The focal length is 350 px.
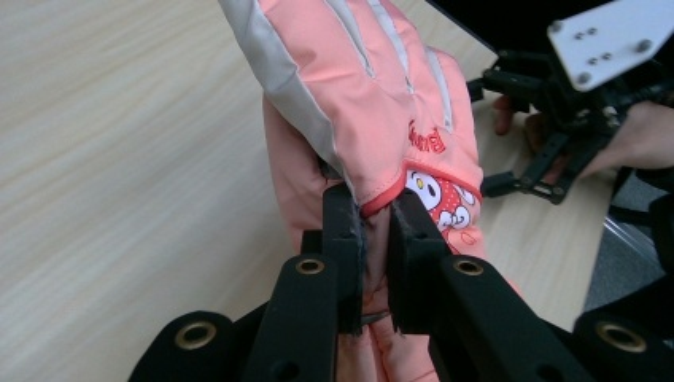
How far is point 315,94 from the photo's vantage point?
9.4 centimetres

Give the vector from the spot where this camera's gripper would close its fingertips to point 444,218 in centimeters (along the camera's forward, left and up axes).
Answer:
(0.1, -2.5, -0.3)

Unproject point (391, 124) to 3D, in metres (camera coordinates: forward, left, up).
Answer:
(0.106, -0.017, 0.020)

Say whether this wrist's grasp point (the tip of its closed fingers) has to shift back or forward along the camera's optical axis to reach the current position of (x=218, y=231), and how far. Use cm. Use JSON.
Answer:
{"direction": "forward", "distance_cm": 11.3}

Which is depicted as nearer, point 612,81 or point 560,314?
point 612,81

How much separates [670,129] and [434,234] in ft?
0.97

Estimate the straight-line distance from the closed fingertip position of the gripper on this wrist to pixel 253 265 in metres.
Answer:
0.13

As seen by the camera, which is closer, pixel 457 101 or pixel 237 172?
pixel 457 101

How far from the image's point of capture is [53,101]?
23.1cm

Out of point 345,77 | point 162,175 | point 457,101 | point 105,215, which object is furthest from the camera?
point 162,175

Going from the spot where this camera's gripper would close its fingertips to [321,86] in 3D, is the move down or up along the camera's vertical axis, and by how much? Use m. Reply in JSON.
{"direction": "up", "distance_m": 0.035}

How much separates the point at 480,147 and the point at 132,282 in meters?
0.31

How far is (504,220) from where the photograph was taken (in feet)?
0.99

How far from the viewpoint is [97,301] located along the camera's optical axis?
0.19 meters

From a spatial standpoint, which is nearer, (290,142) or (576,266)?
(290,142)

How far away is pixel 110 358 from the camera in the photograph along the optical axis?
0.594 ft

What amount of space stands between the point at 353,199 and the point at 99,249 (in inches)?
7.14

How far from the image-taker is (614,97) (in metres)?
0.24

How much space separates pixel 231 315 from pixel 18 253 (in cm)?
12.1

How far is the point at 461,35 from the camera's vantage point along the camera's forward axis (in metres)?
0.40

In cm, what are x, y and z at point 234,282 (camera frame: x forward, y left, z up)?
(21.5, 6.3, -5.8)

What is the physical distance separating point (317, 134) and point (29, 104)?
0.781 ft

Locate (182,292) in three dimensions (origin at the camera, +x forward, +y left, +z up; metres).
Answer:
(0.204, 0.091, -0.061)

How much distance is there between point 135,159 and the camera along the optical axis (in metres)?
0.23

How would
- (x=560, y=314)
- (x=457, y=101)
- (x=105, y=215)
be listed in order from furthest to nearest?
(x=560, y=314) → (x=105, y=215) → (x=457, y=101)

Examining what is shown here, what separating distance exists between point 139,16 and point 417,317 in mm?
320

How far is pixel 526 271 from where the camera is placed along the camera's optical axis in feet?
0.93
